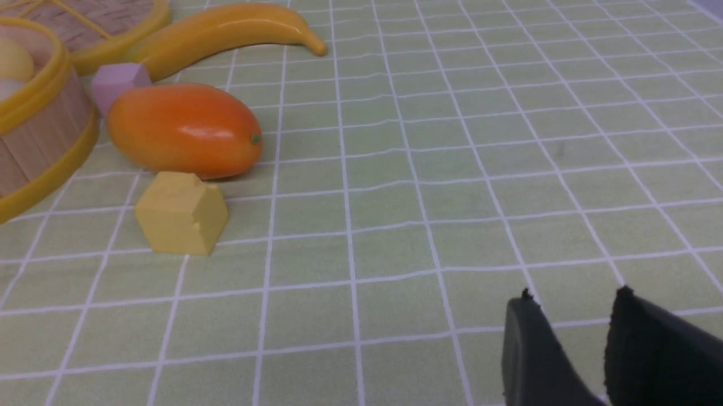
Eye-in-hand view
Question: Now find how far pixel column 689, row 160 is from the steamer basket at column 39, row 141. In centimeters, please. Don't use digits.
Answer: forty-three centimetres

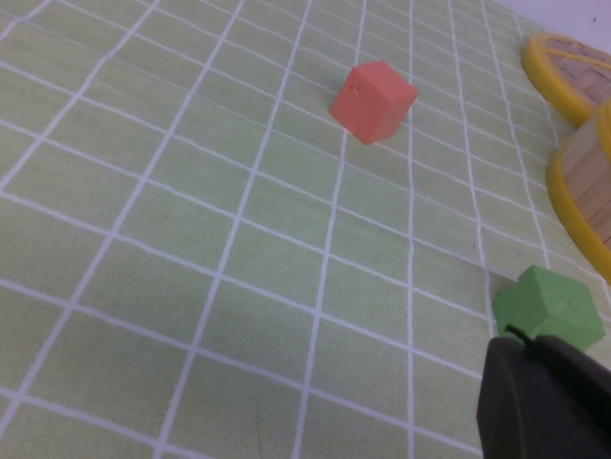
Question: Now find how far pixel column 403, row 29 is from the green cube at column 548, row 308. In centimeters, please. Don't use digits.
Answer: thirty-six centimetres

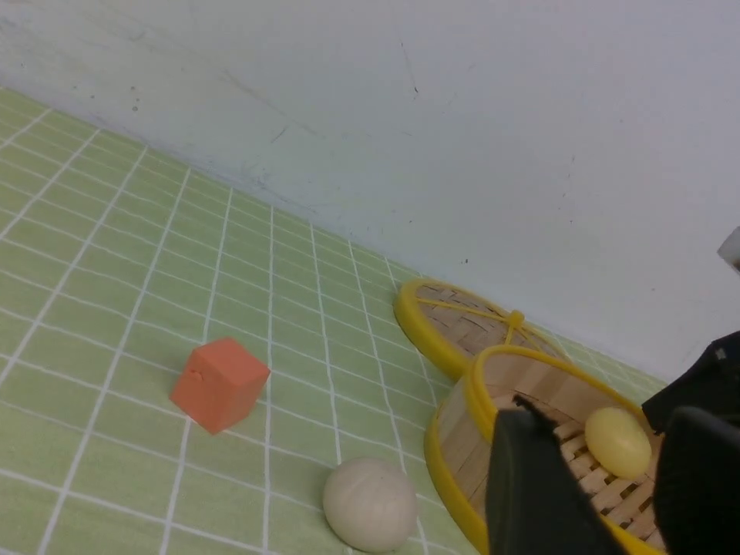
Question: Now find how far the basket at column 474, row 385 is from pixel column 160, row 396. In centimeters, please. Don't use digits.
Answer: twenty centimetres

